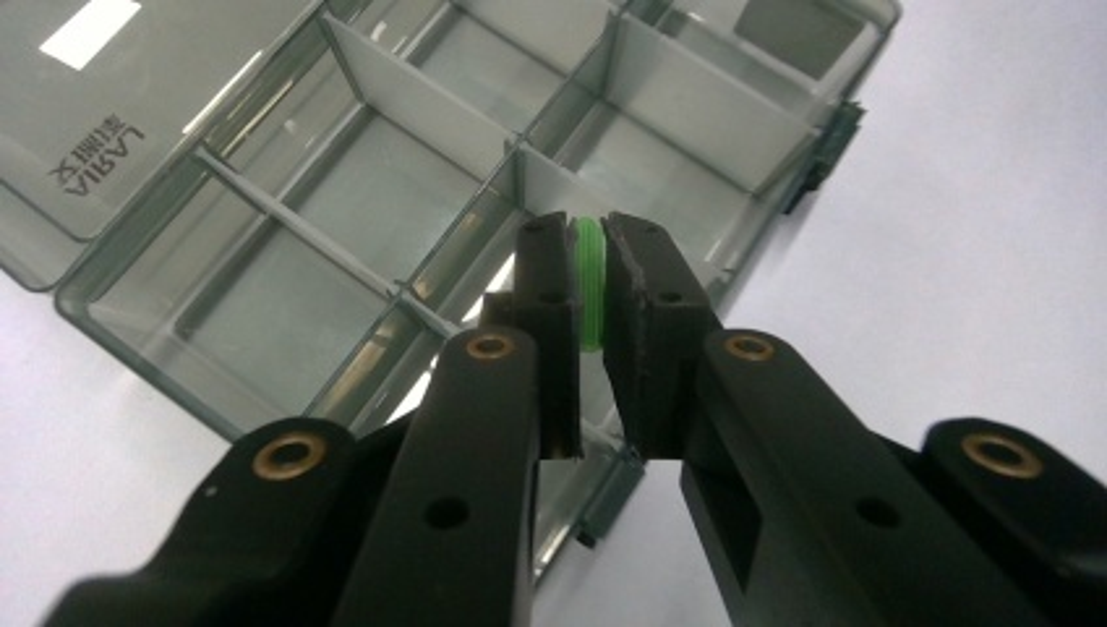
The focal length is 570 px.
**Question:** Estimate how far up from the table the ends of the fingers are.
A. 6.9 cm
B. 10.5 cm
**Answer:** A.

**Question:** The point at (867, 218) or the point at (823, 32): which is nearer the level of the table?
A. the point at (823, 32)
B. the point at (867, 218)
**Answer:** B.

